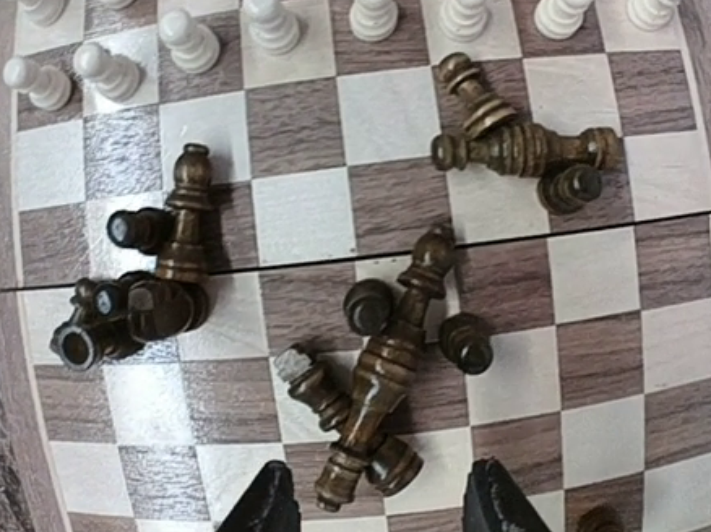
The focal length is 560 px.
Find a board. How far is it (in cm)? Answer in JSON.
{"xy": [624, 304], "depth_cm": 17.0}
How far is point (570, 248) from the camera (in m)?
0.17
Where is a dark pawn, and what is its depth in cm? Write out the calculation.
Position in the image: (465, 333)
Opposite edges: (465, 313), (465, 373)
Span in the image = 373 − 313 = 60 px
Actual span ≈ 1.8 cm
Depth = focal length × actual span ÷ span in the image = 560 × 1.8 ÷ 60 = 16.8 cm
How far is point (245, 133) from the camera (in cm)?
17.5
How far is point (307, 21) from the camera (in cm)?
17.8
